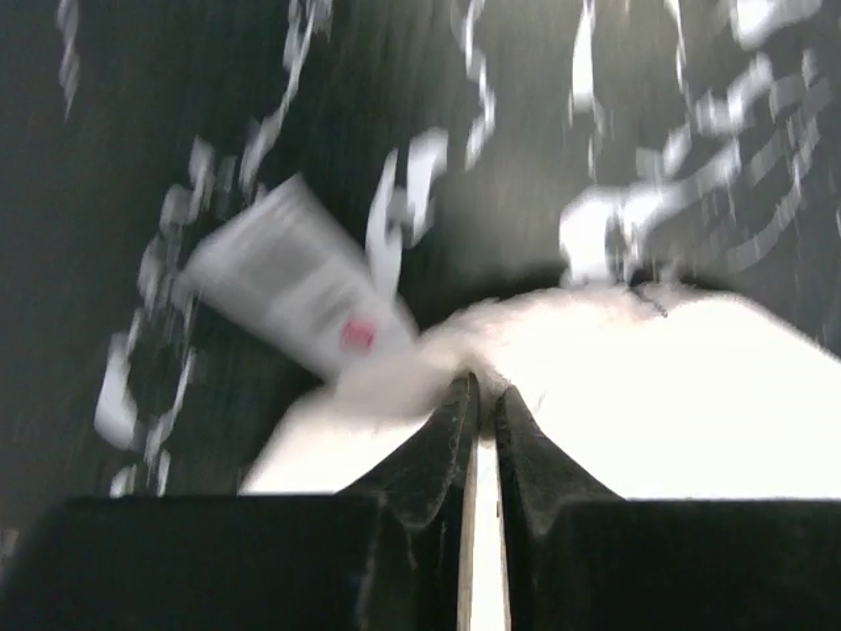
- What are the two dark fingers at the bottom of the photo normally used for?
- gripping and picking up objects
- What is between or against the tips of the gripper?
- a blurry white object
- how wide the thing at pixel [296, 284] is? Use millimetres. Answer in a sentence.
- It's about 47 mm across.
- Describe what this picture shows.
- A blurry close-up shows dark gripper fingers at a bright white object, with a pale flat piece bearing a pinkish-red spot beside it, over a dark surface with white streaky markings.
